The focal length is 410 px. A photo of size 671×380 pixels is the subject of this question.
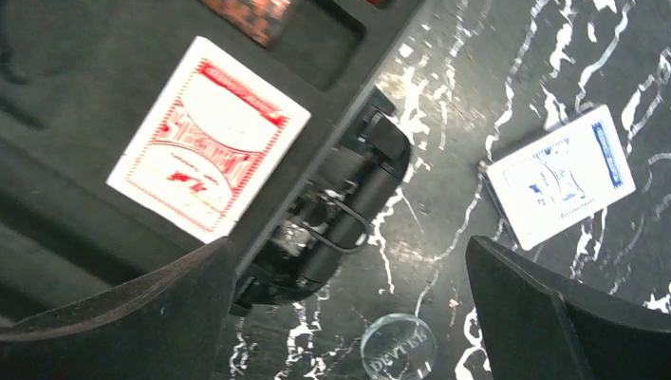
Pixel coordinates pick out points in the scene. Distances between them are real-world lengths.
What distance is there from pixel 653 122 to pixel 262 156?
0.915 ft

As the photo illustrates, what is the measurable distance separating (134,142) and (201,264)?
127 mm

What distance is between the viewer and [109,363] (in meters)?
0.074

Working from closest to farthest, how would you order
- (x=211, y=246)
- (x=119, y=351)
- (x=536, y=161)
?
(x=119, y=351)
(x=211, y=246)
(x=536, y=161)

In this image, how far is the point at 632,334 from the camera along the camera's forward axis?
58mm

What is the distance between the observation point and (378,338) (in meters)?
0.305

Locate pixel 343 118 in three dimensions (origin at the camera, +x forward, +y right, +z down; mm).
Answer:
(223, 4, -39)

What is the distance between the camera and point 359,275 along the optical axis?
300 mm

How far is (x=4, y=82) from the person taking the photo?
0.225 m

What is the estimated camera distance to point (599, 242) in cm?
30.2

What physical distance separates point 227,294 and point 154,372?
0.050m

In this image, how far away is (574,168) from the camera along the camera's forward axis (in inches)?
10.63

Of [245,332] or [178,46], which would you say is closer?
[178,46]

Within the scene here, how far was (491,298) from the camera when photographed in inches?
4.69

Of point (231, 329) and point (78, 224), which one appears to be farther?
point (231, 329)

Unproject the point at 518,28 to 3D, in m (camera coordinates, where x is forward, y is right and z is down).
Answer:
(0.268, 0.123, -0.108)

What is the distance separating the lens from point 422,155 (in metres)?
0.283

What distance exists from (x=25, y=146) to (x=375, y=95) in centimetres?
18.4

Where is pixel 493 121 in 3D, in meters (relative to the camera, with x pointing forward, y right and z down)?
(0.280, 0.110, -0.048)

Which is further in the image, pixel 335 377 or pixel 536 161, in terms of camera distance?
pixel 335 377

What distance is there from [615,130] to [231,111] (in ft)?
0.813

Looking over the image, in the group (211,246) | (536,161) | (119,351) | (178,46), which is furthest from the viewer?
(536,161)

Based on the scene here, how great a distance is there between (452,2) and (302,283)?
20.8 cm
